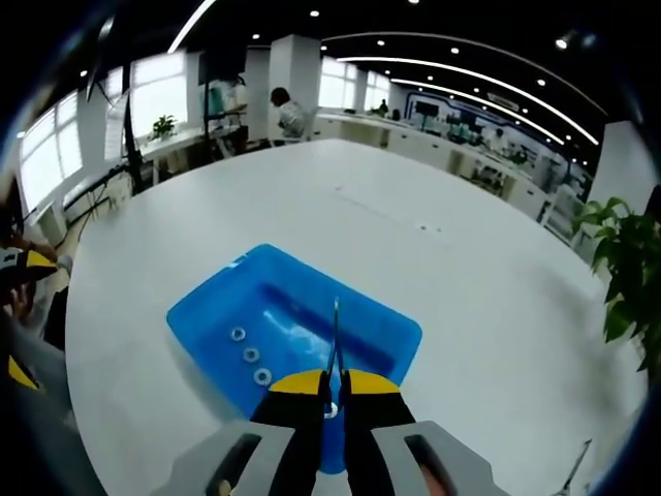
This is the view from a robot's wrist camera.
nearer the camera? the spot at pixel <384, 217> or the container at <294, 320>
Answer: The container at <294, 320> is closest.
